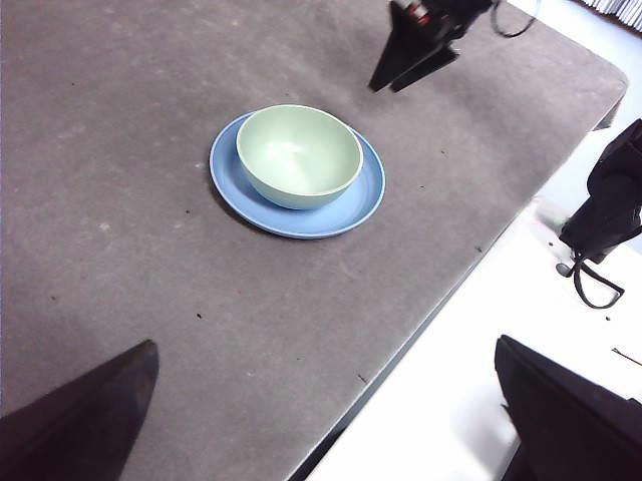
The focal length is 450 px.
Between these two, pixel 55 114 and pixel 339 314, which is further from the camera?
pixel 55 114

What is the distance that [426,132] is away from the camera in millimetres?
644

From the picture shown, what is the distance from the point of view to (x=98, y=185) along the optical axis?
1.576ft

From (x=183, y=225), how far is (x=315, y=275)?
0.478ft

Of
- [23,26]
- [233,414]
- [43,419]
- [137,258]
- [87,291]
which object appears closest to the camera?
[43,419]

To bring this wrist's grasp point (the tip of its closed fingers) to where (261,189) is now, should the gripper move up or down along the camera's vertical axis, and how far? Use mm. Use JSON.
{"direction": "up", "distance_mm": 84}

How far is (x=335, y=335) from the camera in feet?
1.419

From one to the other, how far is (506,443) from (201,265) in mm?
329

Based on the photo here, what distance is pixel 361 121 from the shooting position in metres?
0.632

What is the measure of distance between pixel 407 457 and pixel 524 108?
575 millimetres

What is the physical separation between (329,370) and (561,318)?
27.5cm

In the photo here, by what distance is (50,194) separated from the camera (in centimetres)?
46.2

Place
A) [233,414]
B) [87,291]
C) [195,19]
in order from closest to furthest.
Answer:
[233,414], [87,291], [195,19]

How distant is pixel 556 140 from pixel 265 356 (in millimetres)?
556

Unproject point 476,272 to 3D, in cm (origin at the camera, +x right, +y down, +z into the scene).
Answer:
(17.0, 3.6, 52.1)

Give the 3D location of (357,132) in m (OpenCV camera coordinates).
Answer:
(0.038, -0.143, 0.598)

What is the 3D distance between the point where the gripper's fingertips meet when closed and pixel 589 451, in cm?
6.2

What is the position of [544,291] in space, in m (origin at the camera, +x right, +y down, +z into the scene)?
(0.247, 0.057, 0.523)

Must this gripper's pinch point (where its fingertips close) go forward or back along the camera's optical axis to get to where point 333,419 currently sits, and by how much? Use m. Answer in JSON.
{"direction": "forward", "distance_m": 0.263}

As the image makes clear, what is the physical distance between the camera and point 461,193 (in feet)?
1.916

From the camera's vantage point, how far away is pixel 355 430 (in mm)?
392

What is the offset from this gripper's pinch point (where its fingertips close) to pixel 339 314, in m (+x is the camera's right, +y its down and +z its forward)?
(0.010, 0.042, 0.324)

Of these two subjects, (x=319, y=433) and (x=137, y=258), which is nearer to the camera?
(x=319, y=433)

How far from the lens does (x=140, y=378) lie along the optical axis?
112 millimetres

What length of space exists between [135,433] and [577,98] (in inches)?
34.14

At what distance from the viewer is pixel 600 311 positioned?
52.1cm

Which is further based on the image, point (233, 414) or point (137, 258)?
point (137, 258)
